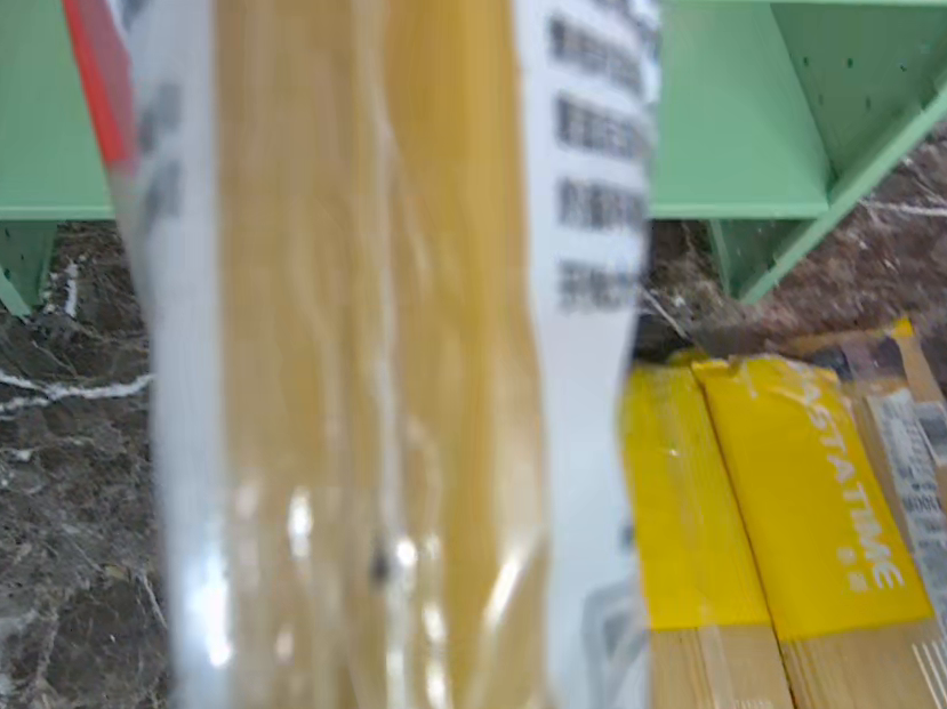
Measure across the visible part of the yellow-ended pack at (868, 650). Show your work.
Physical size ~ 8.1 cm
Edge pixels: (790, 684), (936, 623)
Size in pixels = sqrt((936 - 790)**2 + (684 - 623)**2) = 158 px
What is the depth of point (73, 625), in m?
0.428
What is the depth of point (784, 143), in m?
0.465
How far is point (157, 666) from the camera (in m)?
0.421
